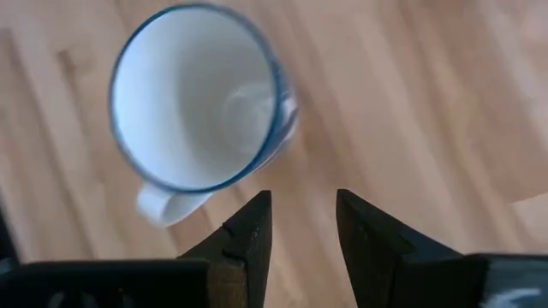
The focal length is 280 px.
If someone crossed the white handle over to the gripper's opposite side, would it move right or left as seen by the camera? Right.
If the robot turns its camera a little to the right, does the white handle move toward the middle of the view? No.
